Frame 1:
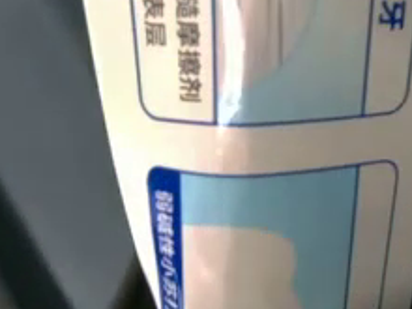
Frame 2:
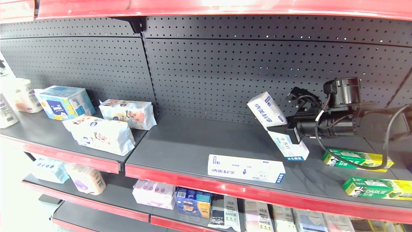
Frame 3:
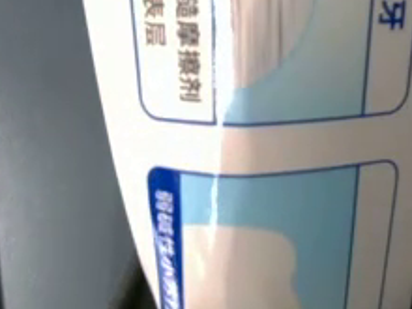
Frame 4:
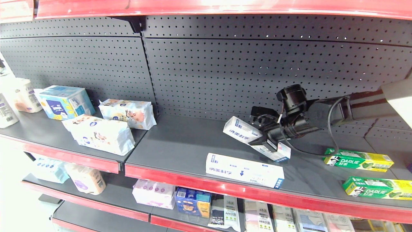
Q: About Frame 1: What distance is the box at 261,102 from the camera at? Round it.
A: Around 6 centimeters.
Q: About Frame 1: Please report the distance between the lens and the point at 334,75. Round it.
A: It's 6 centimeters away.
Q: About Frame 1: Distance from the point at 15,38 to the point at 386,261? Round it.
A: Somewhere around 25 centimeters.
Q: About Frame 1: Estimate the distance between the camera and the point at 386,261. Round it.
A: The camera is 7 centimeters from the point at 386,261.
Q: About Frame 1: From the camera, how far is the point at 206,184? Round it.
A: Estimated at 6 centimeters.
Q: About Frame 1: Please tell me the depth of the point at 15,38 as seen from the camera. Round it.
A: Roughly 29 centimeters.
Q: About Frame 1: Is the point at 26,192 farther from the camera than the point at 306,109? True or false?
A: true
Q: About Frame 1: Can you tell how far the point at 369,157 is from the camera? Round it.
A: 6 centimeters, roughly.
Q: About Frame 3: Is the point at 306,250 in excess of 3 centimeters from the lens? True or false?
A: true
